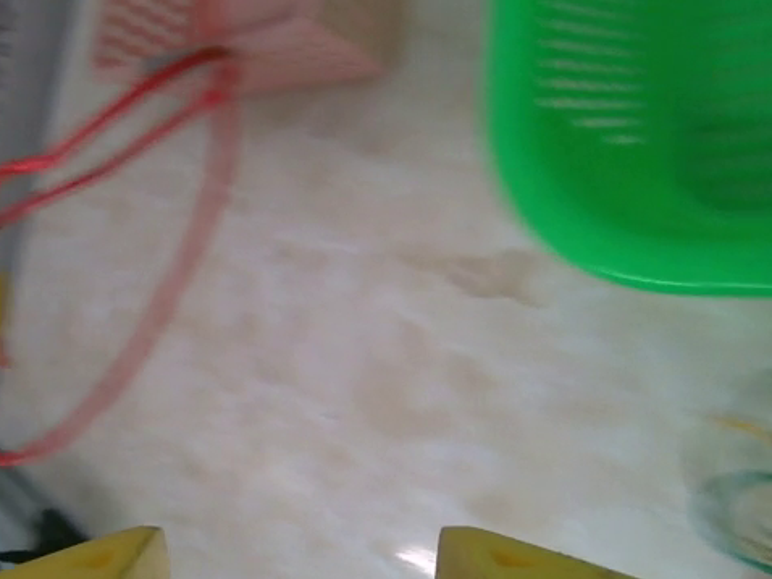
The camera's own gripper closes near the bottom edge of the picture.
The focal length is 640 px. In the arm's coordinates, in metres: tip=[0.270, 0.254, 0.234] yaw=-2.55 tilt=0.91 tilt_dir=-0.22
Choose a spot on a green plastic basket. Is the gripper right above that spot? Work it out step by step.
Green plastic basket: at (651, 68)
Going straight down, the gripper lands at: (658, 465)
Gap right in the image ≈ 0.015 m
Gap up in the image ≈ 0.164 m
Image right, in the arm's axes = (cos(yaw), sin(yaw)) = (cos(-2.55), sin(-2.55)) = (-0.830, -0.558)
Image up, in the arm's axes = (-sin(yaw), cos(yaw)) = (0.558, -0.830)
Move = gap right × image right + gap up × image up = 0.015 × (-0.830, -0.558) + 0.164 × (0.558, -0.830) = (0.079, -0.144) m
Target = tip + move = (0.270, 0.254) + (0.079, -0.144) = (0.349, 0.110) m
Length of the move = √(0.079² + (-0.144)²) = 0.164 m
Lined up (within 0.02 m)? 0.164 ≥ 0.02, so no
